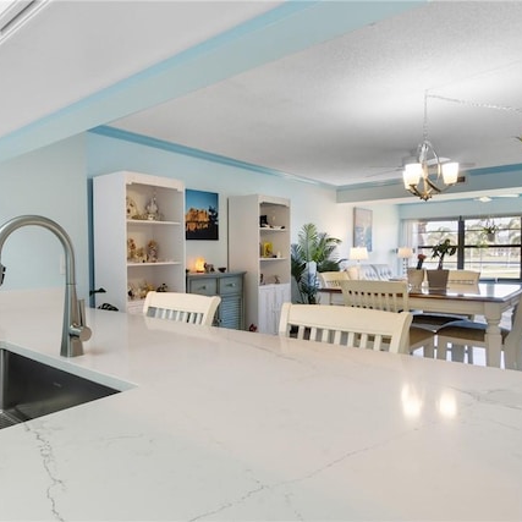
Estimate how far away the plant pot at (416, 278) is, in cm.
380.7
